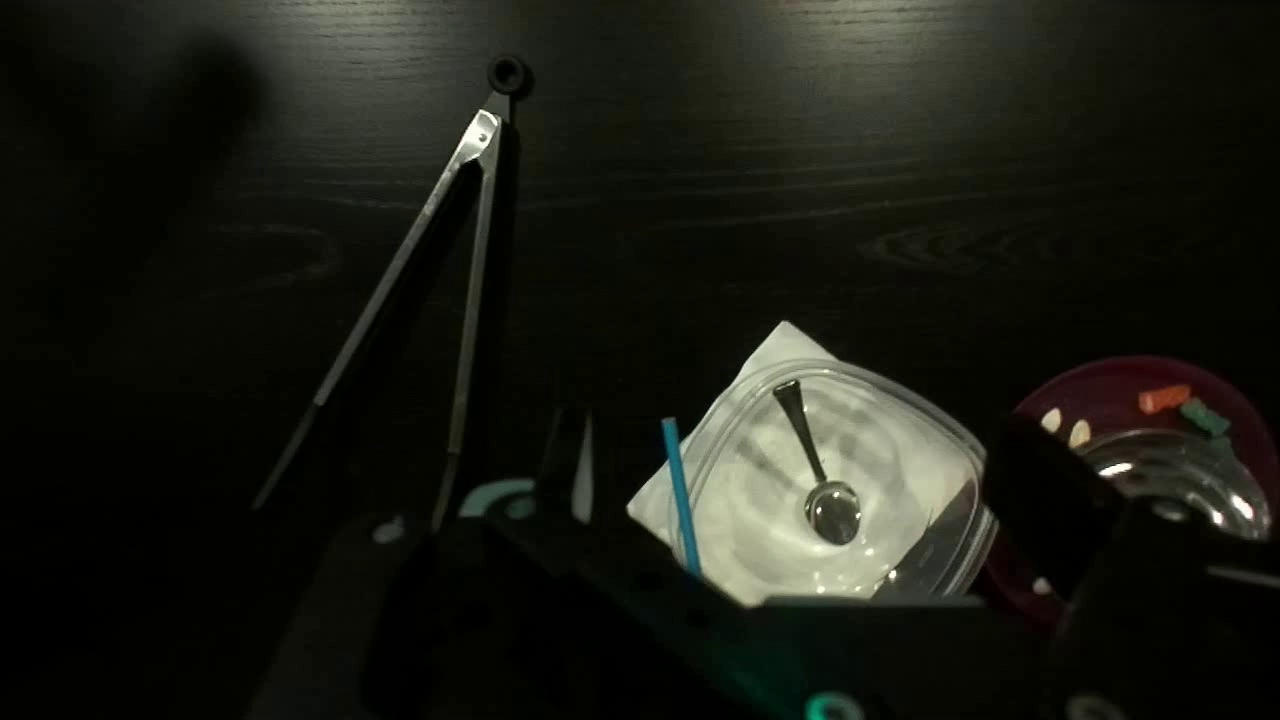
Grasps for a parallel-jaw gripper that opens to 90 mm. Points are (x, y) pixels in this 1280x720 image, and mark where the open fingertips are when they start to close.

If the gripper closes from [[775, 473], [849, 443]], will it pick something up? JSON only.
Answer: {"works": true}

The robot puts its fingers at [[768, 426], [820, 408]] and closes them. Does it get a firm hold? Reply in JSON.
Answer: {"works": true}

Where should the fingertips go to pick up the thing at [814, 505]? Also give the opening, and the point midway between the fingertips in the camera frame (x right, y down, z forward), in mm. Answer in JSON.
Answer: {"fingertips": [[793, 469], [832, 448]], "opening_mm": 27, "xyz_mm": [102, 59, 448]}

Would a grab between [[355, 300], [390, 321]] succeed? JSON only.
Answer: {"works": true}

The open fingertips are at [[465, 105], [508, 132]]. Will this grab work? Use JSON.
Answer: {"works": false, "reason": "misses"}

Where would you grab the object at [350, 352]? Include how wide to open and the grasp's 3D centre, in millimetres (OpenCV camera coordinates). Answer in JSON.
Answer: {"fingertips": [[353, 295], [394, 322]], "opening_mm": 31, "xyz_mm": [-176, -35, 478]}

